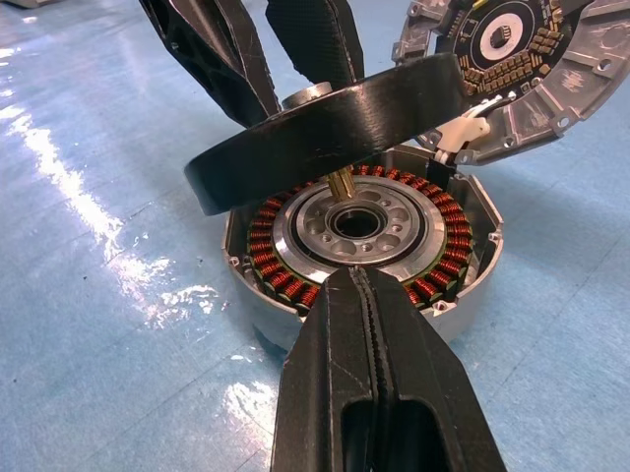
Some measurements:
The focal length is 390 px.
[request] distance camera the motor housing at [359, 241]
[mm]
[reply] 125
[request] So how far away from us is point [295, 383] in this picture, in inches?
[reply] 2.4
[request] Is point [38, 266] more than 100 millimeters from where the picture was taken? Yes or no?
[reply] Yes
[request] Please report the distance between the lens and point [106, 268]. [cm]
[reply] 17.9
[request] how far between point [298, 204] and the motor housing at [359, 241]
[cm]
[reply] 2.9
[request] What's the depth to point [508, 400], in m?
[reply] 0.120
